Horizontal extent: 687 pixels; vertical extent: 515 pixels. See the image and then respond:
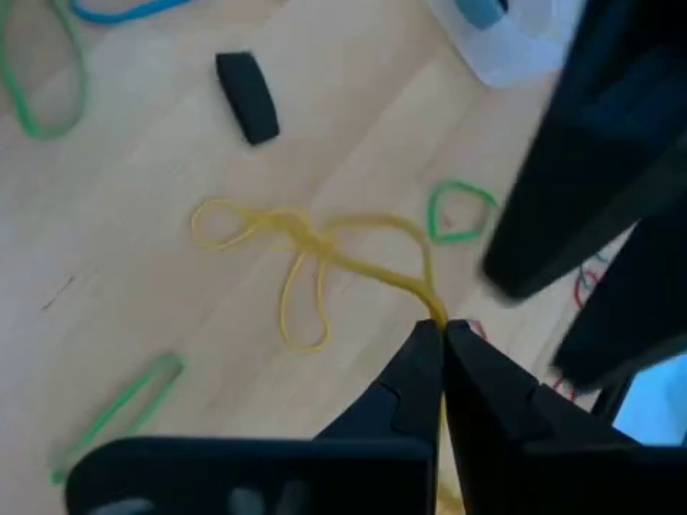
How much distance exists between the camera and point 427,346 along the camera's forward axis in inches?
3.46

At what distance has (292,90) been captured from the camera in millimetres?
299

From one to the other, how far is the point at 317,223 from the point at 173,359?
117 mm

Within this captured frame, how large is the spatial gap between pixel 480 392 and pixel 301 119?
260 millimetres

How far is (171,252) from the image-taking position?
0.886ft

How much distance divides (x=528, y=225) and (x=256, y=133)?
8.74 inches

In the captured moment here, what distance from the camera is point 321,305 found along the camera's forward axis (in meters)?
0.305

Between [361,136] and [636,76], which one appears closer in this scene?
[636,76]

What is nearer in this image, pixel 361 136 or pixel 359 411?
pixel 359 411

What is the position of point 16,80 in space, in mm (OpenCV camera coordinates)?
(-161, -87, 243)

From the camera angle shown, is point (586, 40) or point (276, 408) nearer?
point (586, 40)

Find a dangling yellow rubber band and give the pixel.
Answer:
(308, 258)

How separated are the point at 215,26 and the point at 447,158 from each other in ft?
0.583

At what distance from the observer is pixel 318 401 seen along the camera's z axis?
0.997 ft

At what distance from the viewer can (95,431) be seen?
0.255m

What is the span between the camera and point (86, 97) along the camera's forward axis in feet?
0.835

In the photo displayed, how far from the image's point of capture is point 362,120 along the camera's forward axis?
31.8cm

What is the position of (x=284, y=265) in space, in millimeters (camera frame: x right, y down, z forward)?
(-37, 5, 296)
